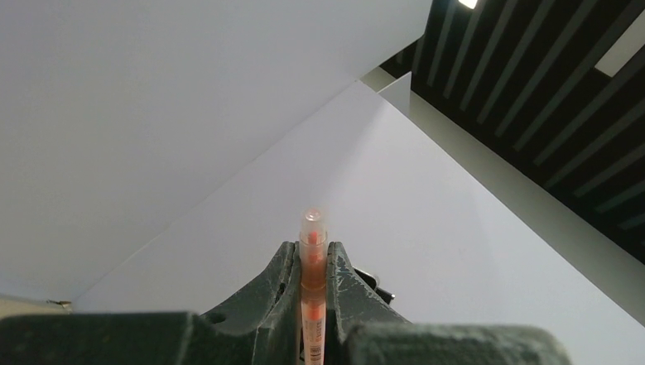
Range to the spot at (x=373, y=191)?
A) 1452 millimeters
B) 544 millimeters
C) 889 millimeters
C
Estimate the camera's range to the spot at (x=531, y=54).
A) 1550 millimeters
B) 906 millimeters
C) 530 millimeters
D) 2651 millimeters
D
Find the depth of the spot at (x=146, y=84).
A) 600 millimeters
B) 378 millimeters
A
Where along the depth axis is the spot at (x=441, y=159), counting from the camera?
A) 925 millimeters
B) 1435 millimeters
C) 2225 millimeters
A
I want to know how far the spot at (x=299, y=195) is from the camera.
A) 895 millimeters
B) 1443 millimeters
A
Guess how far the spot at (x=93, y=266) is from the lens.
A) 475 millimeters
B) 284 millimeters
C) 1330 millimeters
D) 795 millimeters
D
How far off is the spot at (x=93, y=266) from the spot at (x=531, y=54)?
A) 3028 millimeters
B) 1974 millimeters
C) 1287 millimeters
D) 4645 millimeters
A
